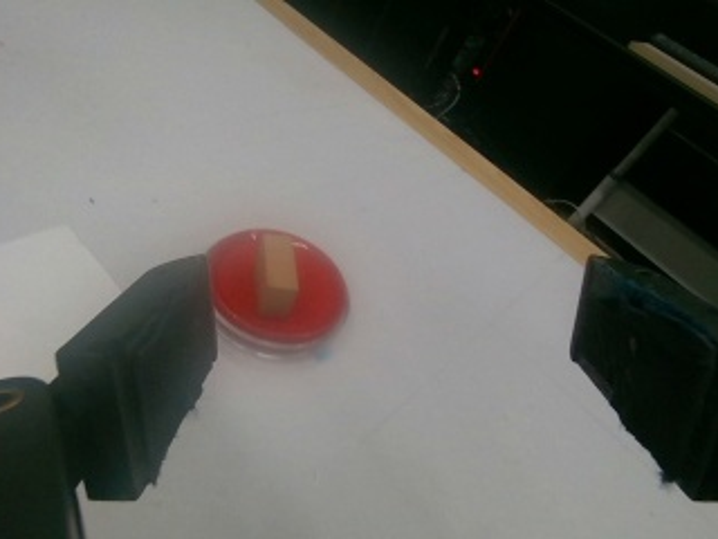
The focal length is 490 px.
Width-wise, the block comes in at 1.8 centimetres.
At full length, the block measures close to 4.1 centimetres.
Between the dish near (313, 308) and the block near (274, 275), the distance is 3.5 centimetres.
